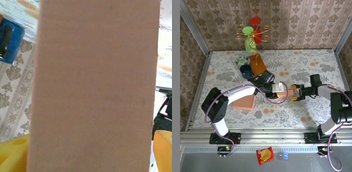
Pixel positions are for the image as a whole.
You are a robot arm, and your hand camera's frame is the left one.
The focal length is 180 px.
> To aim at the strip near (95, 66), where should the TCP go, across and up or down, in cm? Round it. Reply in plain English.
Slide 0 centimetres left and 5 centimetres up.
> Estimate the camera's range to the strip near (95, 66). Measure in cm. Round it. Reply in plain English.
The strip near (95, 66) sits about 6 centimetres away.
